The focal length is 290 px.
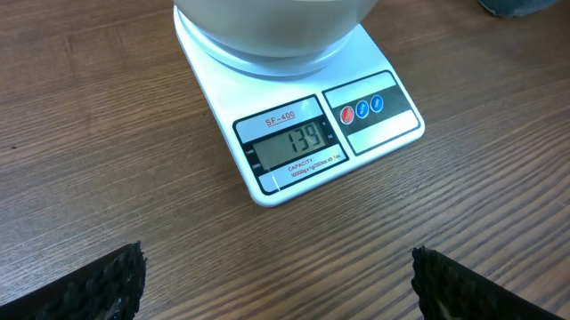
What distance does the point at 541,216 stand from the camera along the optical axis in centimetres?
23.9

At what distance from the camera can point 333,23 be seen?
0.531 ft

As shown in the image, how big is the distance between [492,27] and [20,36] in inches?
17.96

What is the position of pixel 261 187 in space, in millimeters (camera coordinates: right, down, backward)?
(-16, 17, -187)

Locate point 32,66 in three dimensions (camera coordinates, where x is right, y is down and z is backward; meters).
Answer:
(-0.186, -0.069, -0.209)

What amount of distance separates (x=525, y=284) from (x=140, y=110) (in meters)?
0.313

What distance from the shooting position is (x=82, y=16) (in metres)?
0.234

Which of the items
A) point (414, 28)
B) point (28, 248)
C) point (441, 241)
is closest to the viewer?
point (28, 248)

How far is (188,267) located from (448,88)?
0.274m

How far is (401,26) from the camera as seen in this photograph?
0.299 m

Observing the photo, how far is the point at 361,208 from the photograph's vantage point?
212 mm

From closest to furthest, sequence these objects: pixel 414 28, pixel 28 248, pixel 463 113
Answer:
pixel 28 248 < pixel 463 113 < pixel 414 28

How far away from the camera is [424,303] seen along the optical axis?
9.4cm

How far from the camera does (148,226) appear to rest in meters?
0.181

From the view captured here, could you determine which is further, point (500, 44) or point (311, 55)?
point (500, 44)

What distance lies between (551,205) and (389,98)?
0.559ft

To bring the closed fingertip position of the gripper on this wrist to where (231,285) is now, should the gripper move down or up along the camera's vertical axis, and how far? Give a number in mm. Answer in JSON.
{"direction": "down", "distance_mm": 43}

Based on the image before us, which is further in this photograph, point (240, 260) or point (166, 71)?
point (166, 71)

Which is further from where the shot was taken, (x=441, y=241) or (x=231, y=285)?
(x=441, y=241)

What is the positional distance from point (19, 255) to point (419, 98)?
12.32 inches

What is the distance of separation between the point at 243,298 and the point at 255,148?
94 mm

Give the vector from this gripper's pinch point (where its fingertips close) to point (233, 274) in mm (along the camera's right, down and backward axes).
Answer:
(-32, 37, -84)

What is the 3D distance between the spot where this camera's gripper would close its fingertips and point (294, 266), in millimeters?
99

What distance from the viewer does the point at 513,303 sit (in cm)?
6.1

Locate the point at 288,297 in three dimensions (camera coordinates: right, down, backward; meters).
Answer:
(0.001, 0.085, -0.180)

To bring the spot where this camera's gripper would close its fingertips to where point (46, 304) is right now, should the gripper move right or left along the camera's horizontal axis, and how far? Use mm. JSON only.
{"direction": "left", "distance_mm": 48}

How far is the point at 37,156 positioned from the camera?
185mm
